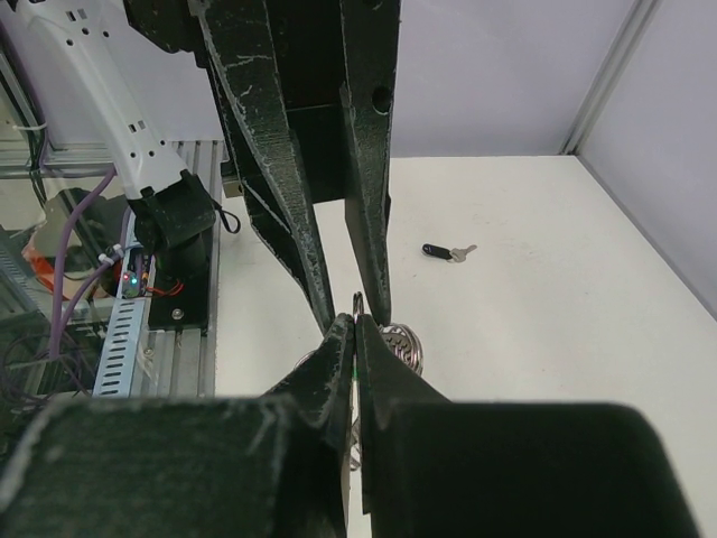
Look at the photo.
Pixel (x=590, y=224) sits 75.2 cm from the camera.
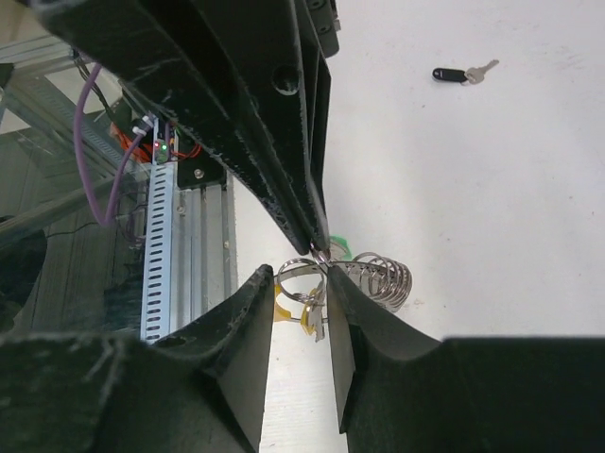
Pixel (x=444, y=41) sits 53.5 cm from the camera.
